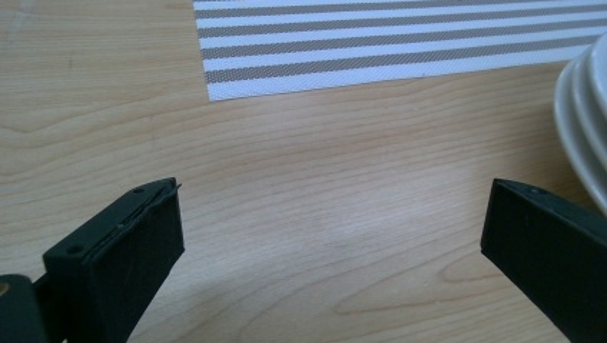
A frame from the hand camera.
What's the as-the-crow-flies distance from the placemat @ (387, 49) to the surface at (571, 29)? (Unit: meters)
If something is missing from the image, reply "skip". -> 0.187 meters.
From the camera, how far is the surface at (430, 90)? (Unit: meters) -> 0.204 meters.
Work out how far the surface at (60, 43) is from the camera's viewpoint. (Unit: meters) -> 0.188 meters.
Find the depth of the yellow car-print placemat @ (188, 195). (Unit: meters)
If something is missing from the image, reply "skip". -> skip
